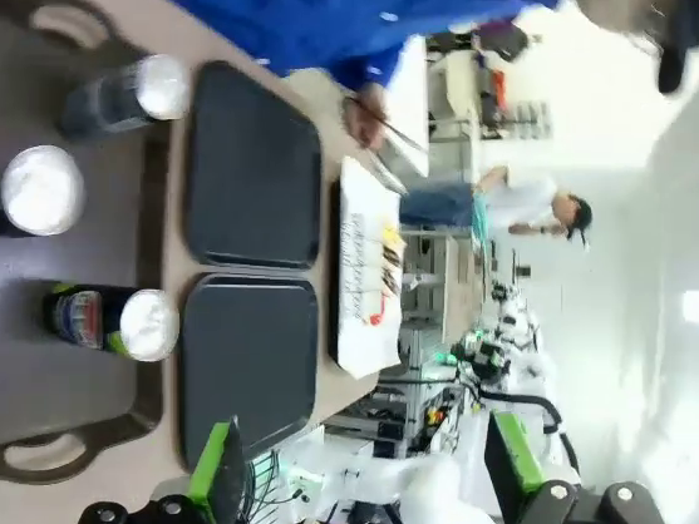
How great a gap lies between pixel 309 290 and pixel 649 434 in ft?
11.064

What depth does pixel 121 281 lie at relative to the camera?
0.405 m

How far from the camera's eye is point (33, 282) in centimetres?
31.2

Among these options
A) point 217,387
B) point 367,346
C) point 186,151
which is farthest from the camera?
point 367,346

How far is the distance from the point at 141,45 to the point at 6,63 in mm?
168

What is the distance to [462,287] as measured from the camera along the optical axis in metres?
2.799

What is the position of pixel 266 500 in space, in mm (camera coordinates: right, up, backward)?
(-185, -531, -905)

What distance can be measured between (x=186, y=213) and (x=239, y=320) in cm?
16.8

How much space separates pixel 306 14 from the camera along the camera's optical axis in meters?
0.589

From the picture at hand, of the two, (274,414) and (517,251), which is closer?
(274,414)

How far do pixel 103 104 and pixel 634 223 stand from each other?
429.4 cm

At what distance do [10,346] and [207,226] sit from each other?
284 millimetres

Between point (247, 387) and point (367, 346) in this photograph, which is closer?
point (247, 387)

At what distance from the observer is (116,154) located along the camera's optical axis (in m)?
0.396

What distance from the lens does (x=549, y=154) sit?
389.8 centimetres

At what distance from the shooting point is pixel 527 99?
3.974 metres

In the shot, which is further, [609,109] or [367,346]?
[609,109]

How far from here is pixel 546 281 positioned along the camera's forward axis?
3957mm

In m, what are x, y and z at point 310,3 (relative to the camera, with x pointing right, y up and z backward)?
(-0.054, 0.366, -0.568)

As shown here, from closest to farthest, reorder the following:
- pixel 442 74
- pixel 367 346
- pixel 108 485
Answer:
pixel 108 485, pixel 367 346, pixel 442 74

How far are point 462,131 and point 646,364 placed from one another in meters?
2.424

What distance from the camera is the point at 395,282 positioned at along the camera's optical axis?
3.473 ft

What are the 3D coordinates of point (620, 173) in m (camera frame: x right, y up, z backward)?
(2.495, 0.837, -3.628)
